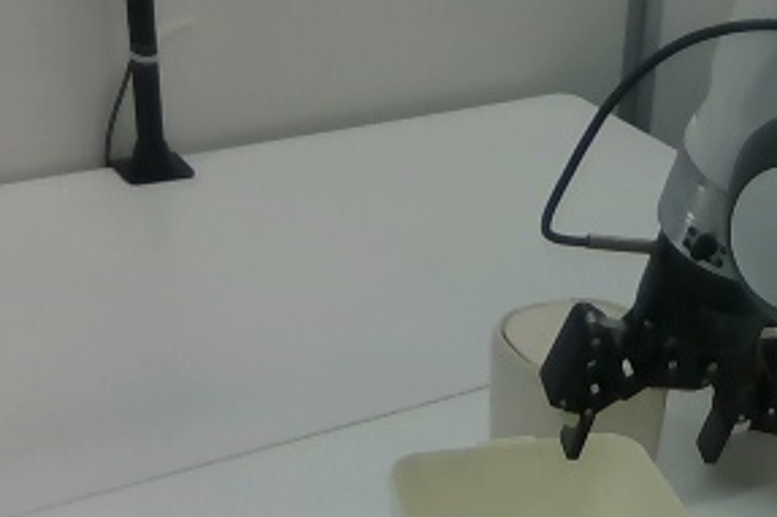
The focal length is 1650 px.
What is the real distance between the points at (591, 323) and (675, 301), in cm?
5.1
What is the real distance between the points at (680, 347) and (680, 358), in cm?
0.9
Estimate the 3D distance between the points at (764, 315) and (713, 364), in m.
0.050
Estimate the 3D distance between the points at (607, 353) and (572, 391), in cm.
3.5
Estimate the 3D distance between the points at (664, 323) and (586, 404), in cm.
7.7
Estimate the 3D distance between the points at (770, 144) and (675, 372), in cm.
23.7
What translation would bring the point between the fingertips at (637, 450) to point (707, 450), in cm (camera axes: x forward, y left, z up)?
0.7, -4.3, 0.0
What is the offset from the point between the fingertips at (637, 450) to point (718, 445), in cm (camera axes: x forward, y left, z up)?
-0.1, -4.9, 0.3
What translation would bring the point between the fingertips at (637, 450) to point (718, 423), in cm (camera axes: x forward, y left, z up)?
-0.6, -4.9, 1.6
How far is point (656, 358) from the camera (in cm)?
93.2
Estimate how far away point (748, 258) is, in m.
0.727
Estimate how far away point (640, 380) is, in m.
0.938
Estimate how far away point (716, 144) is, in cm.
82.7
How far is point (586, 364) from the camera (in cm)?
92.4
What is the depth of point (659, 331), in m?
0.921
